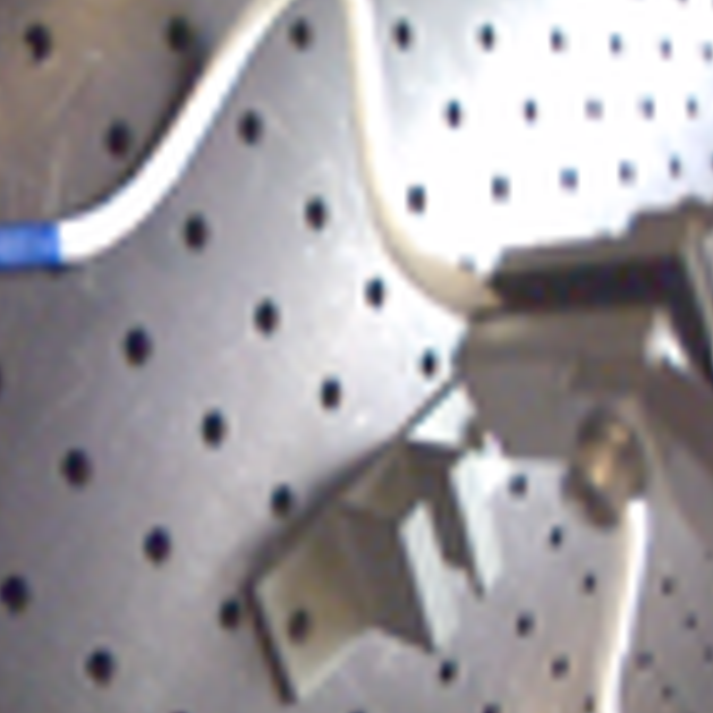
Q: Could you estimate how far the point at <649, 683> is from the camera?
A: About 335 mm from the camera.
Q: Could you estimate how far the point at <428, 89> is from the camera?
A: About 249 mm from the camera.
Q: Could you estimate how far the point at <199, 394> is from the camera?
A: About 207 mm from the camera.
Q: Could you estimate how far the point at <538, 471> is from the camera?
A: About 285 mm from the camera.
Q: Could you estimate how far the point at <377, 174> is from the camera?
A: About 163 mm from the camera.
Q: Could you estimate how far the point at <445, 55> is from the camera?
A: About 253 mm from the camera.
